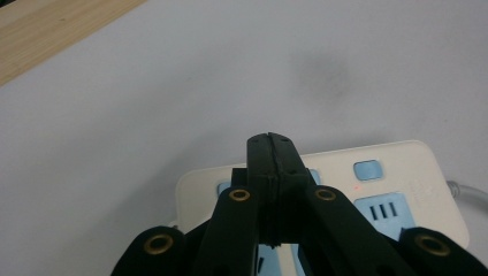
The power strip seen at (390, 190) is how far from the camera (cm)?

15.0 cm

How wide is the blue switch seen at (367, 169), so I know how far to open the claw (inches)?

0.4 in

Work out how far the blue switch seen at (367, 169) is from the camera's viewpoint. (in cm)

15.2 cm

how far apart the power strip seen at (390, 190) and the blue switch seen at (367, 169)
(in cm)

1.8 cm

